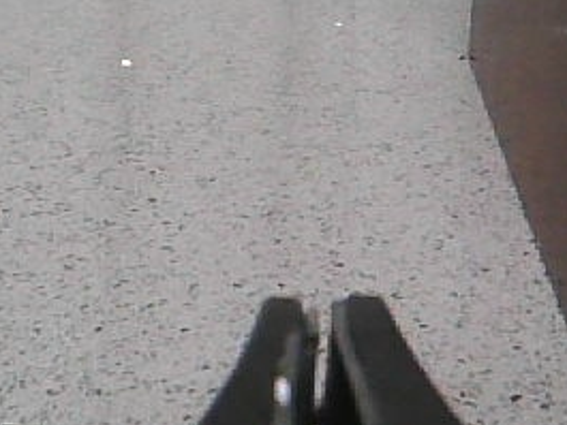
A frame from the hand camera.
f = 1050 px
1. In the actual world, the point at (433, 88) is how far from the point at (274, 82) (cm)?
About 7.2 centimetres.
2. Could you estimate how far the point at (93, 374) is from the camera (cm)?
28.7 centimetres from the camera.
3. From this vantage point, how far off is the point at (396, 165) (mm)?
It's 400 millimetres away.
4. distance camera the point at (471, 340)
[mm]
Around 300 millimetres.
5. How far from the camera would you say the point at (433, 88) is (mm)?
Estimated at 472 millimetres.
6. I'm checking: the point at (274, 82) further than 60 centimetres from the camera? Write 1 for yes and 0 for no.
0
